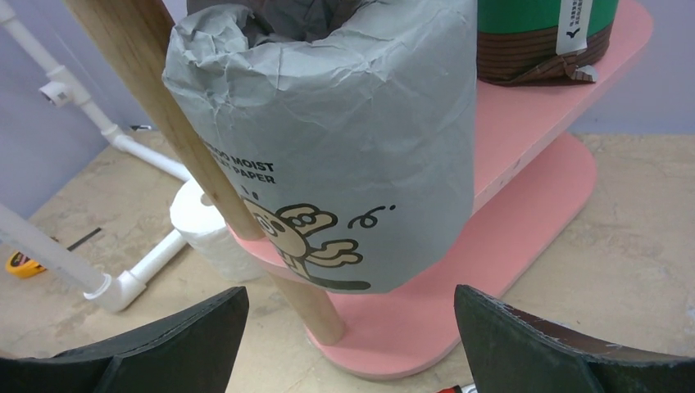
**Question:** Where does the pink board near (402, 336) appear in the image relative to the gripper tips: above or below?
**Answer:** below

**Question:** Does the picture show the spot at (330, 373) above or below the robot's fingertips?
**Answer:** below

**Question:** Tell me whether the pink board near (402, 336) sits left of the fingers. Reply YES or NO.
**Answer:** NO

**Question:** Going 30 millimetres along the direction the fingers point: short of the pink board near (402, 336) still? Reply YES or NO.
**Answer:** YES

